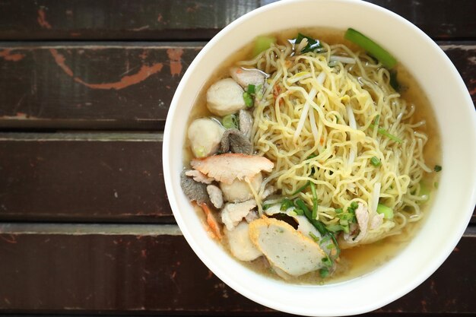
**In three-dimensional space, how far apart are the chopped green onion near (371, 47) and the noodle soup near (312, 156)? Reply in plain English.**
Somewhere around 2.8 inches.

**Say how far the point at (443, 183) is from the cooked meat slice near (232, 166). Reply in plain English.**
They're about 4.9 inches apart.

**The point at (242, 120) is how far from the point at (300, 248)? Reply in plain English.**
Somewhere around 3.2 inches.

